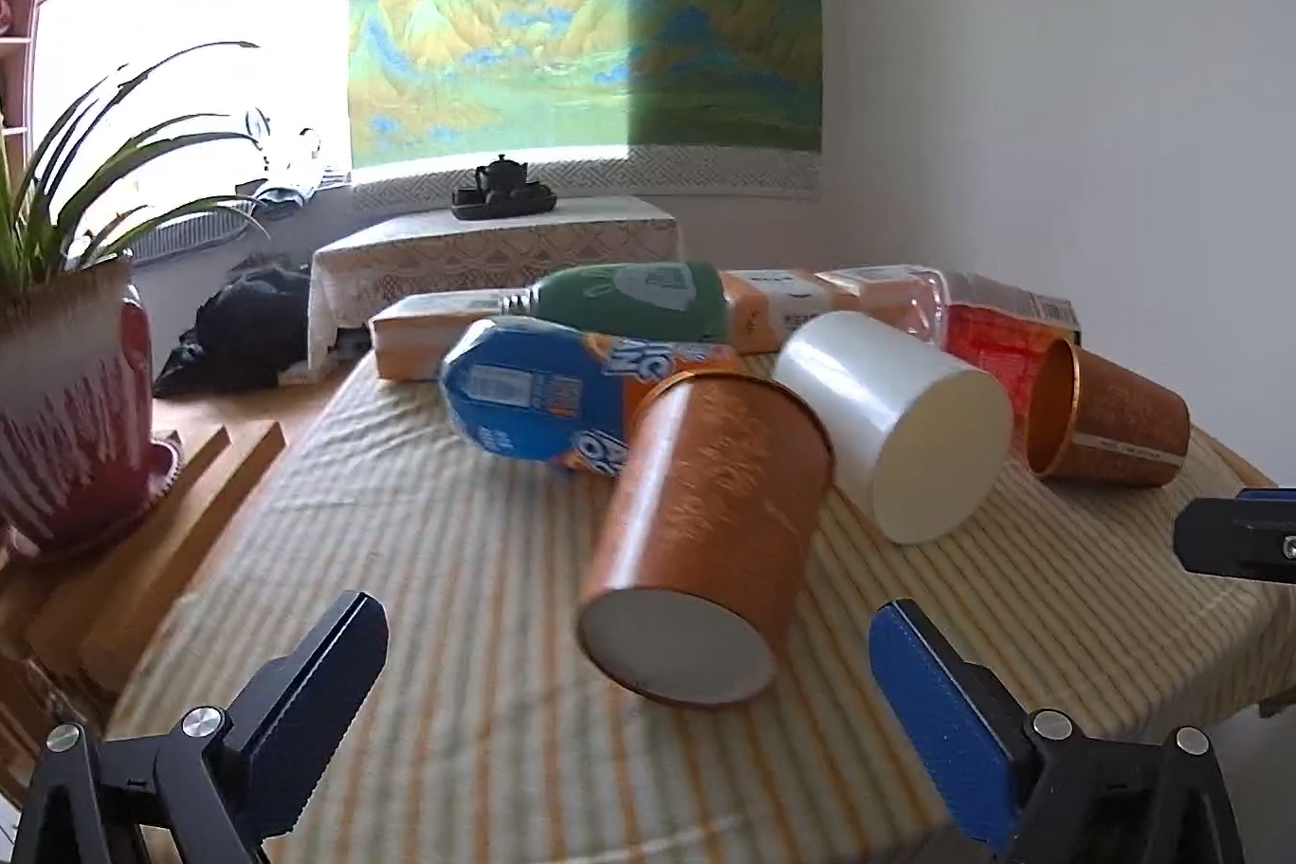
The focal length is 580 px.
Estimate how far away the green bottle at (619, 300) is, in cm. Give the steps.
True size ≈ 11.7 cm
Opposite edges: (516, 298), (728, 303)
Size in the image = √((728 - 516)² + (303 - 298)²) = 212 px
Distance from the camera = focal length · true size / size in the image = 580 · 11.7 / 212 = 32.0 cm
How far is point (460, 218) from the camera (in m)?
1.185
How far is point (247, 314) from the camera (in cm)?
111.3
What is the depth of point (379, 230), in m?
1.168
